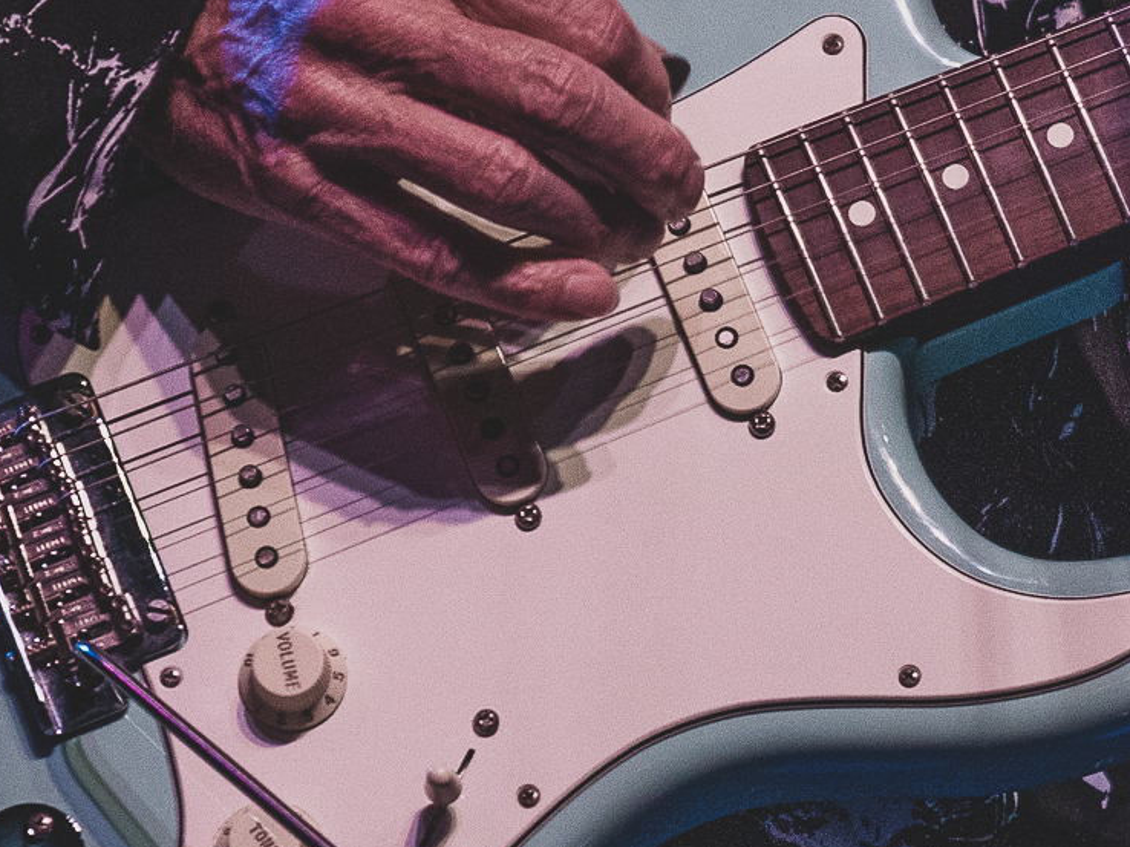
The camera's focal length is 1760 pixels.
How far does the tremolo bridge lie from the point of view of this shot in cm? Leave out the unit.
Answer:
42.3
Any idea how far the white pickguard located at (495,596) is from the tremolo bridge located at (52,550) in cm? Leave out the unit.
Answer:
10.7
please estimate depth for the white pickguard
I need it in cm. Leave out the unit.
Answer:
42.6
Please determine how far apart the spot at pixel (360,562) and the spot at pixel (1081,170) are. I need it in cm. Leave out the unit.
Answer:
20.4
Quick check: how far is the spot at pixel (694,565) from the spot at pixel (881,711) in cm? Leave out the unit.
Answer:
5.7
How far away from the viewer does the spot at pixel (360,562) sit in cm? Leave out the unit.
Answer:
42.8
